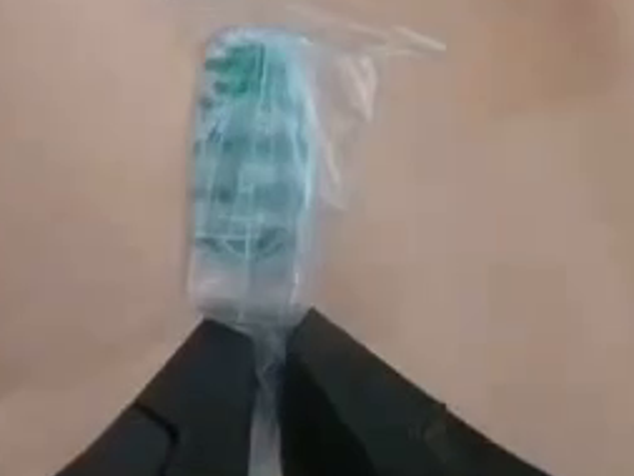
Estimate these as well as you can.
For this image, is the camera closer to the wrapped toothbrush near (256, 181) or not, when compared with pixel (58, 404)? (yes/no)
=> Yes.
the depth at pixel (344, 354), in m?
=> Around 0.090 m.
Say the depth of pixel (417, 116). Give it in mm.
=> Around 150 mm.
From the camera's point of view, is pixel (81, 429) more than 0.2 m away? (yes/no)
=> No.
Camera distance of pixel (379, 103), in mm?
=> Around 150 mm.
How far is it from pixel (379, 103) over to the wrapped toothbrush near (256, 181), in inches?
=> Around 2.1 in.
